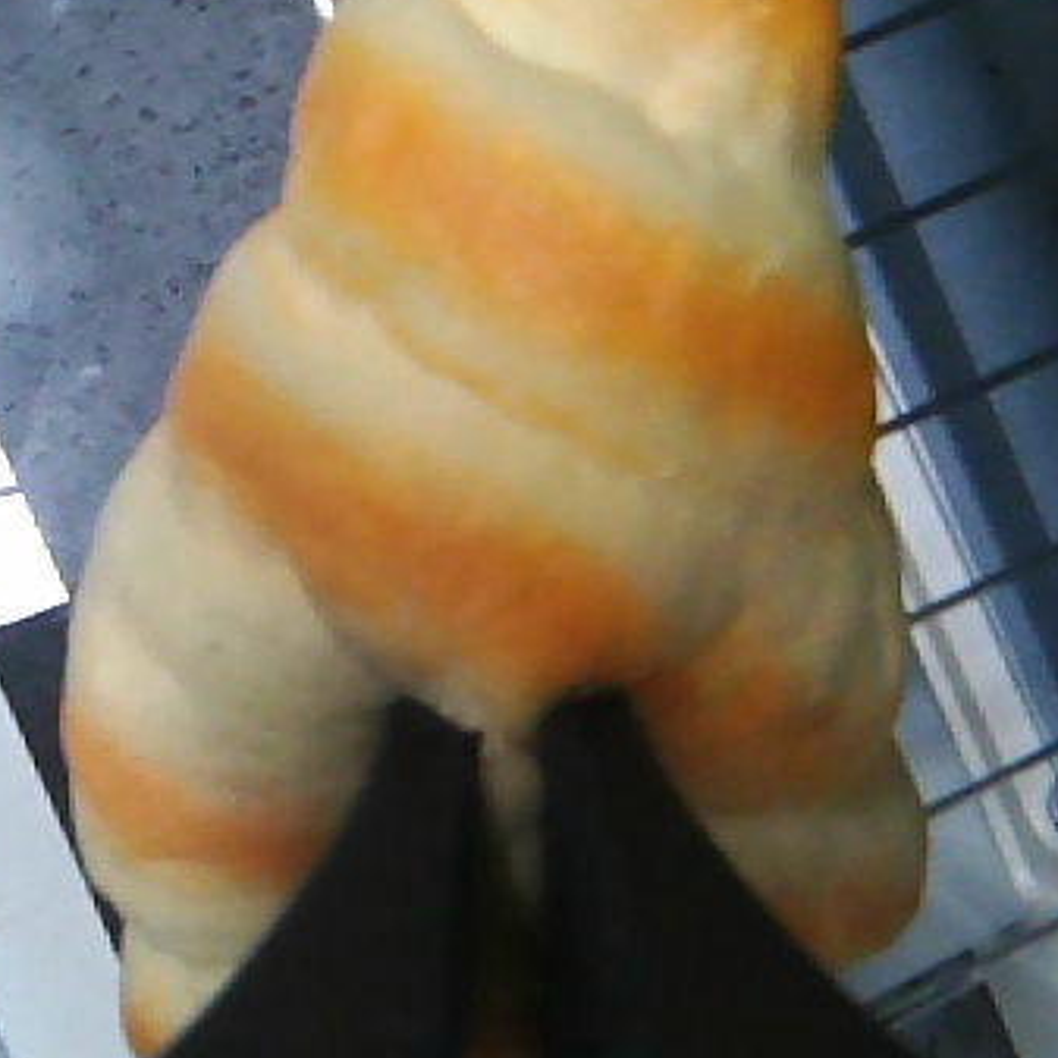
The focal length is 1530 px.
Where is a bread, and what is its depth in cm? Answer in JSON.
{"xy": [516, 431], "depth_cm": 10.5}
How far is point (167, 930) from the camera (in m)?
0.118
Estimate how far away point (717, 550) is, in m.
0.111
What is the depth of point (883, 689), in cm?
12.6
